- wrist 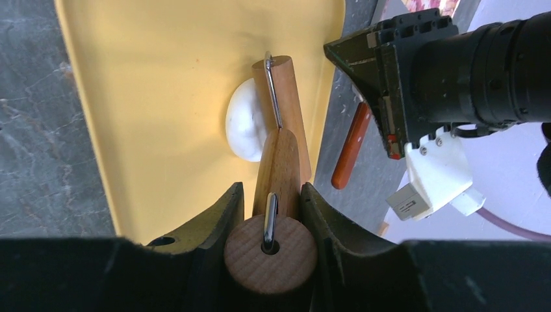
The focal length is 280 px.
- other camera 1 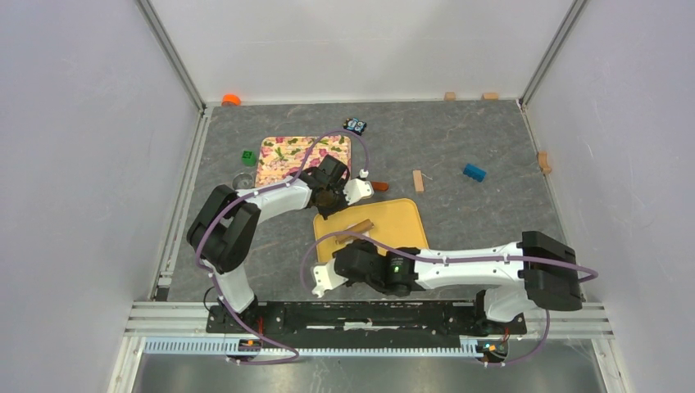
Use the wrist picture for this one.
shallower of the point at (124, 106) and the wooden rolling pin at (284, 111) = The point at (124, 106).
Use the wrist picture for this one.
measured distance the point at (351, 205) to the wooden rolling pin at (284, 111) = 37.3 cm.
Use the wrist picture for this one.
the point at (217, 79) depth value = 21.1 cm.
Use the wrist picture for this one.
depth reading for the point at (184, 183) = 23.2 cm.
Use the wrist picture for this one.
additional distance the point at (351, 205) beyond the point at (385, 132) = 31.0 cm.
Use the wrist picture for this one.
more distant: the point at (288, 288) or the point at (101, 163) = The point at (101, 163).
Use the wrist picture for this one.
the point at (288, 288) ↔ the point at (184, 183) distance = 17.2 cm.
